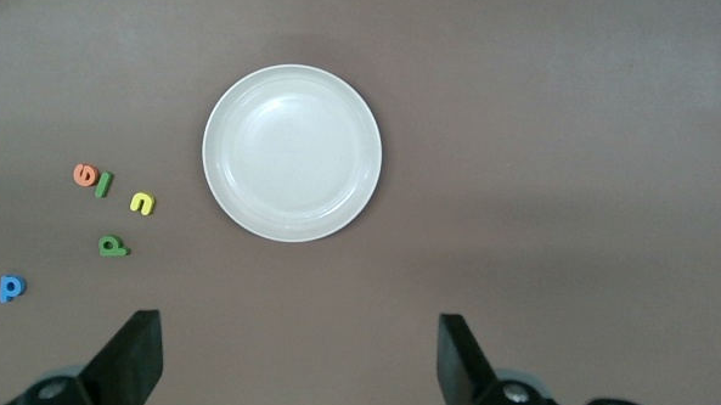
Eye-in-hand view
1. State the gripper-frame displacement from the fingertips to the plate at (292, 138). Tell me briefly.
3.4 cm to the left, 3.3 cm up and 38.3 cm forward to reach the plate at (292, 138).
